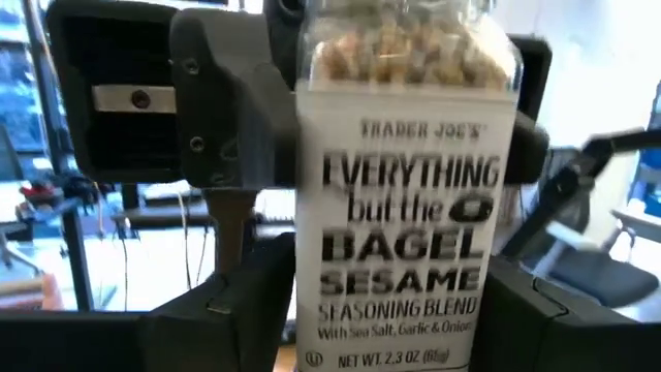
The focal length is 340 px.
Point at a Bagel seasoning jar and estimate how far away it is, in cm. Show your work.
Pixel: (406, 196)
Opposite edges: (296, 186), (502, 186)
Apparent size = 502 - 296 = 206 px
True size: about 4.1 cm
Depth = focal length * true size / apparent size = 340 * 4.1 / 206 = 6.8 cm
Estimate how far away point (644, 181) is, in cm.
321.9
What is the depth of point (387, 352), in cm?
7.5
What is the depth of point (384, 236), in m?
0.067
